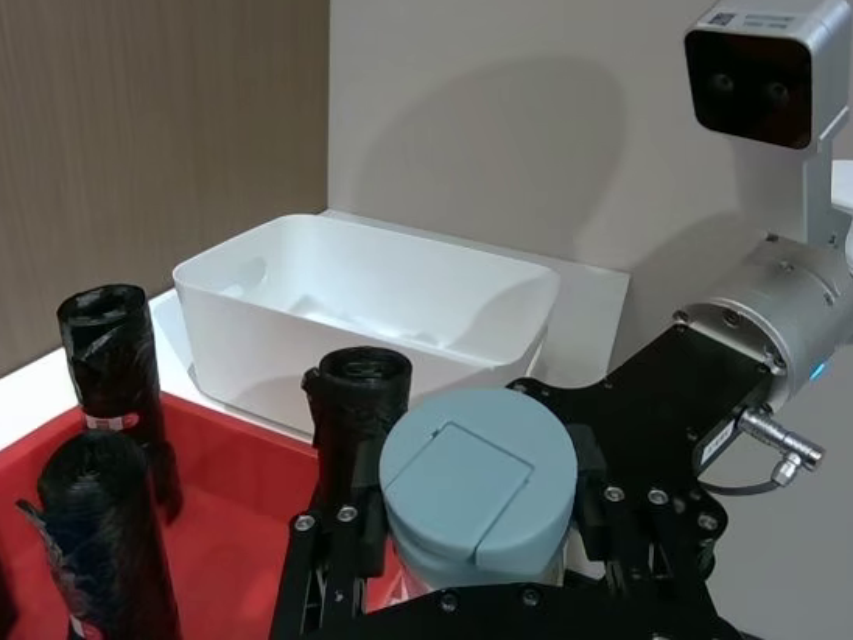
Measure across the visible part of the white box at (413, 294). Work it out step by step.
Physical span ~ 31.3 cm
Edges: (192, 352), (533, 264)
Span in pixels = sqrt((533 - 192)**2 + (352 - 264)**2) = 352 px
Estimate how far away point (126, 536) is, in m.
0.231
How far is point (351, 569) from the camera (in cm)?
14.2
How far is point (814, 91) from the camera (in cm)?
17.7
